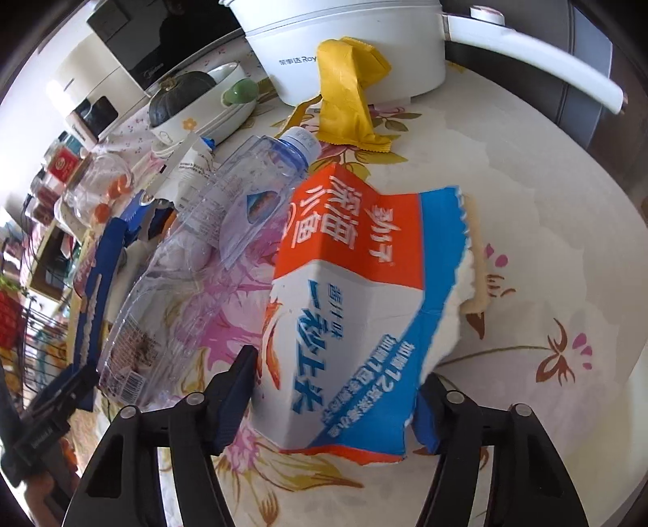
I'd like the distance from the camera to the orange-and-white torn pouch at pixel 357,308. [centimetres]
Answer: 9.3 centimetres
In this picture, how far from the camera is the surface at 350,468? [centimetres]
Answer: 10.4 centimetres
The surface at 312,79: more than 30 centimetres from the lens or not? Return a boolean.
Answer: false
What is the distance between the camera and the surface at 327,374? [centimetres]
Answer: 8.4 centimetres
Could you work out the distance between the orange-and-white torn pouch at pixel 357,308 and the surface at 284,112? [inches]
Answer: 10.9 inches
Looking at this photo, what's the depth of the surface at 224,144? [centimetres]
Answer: 25.8 centimetres
